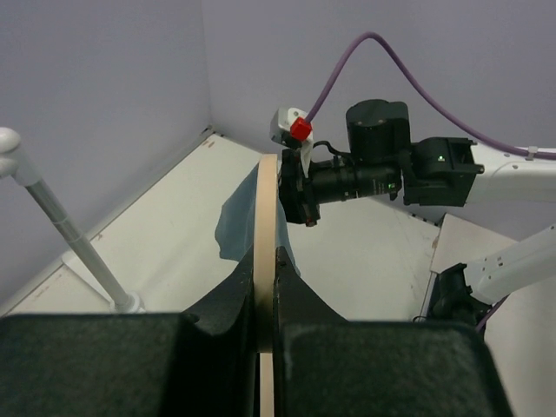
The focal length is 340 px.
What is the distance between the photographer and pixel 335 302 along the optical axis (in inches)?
27.79

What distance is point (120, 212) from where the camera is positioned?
817 millimetres

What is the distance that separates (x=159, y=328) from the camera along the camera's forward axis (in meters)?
0.034

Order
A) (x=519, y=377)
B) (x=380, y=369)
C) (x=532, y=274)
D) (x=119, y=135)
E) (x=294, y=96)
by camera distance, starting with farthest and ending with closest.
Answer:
(x=294, y=96) → (x=119, y=135) → (x=519, y=377) → (x=532, y=274) → (x=380, y=369)

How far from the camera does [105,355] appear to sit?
0.032 metres

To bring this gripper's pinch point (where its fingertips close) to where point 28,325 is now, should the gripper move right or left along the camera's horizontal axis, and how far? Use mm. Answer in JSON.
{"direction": "left", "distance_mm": 18}

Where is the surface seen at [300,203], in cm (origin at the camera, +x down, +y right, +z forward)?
(-0.9, 2.1, 43.5)

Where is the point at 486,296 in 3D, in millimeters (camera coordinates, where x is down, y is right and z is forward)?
(141, 334, 554)

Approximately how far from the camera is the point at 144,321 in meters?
0.035

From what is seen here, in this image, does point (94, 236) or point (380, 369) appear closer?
point (380, 369)

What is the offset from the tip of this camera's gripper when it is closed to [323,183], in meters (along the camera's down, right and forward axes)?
(-0.059, 0.059, 0.284)

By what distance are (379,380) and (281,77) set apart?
0.900 meters

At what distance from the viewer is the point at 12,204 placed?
1.973 ft

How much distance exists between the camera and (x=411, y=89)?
72.4 centimetres

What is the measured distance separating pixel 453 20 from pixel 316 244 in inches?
20.43

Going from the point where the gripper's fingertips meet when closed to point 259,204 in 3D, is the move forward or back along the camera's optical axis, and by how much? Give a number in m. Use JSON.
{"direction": "back", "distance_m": 0.033}

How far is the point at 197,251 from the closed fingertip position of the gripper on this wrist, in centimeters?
64.3

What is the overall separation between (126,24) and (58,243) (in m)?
0.478

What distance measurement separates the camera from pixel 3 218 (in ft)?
1.951

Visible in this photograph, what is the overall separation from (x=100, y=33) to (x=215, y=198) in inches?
16.54

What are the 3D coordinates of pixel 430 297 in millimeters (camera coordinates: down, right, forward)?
(187, 318, 729)

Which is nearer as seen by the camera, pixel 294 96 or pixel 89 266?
pixel 89 266

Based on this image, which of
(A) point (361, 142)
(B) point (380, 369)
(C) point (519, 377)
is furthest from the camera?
(C) point (519, 377)

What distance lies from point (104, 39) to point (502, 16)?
715 mm

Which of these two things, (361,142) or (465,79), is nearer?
(361,142)

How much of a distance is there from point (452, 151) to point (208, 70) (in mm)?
766

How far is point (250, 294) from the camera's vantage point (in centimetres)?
9.6
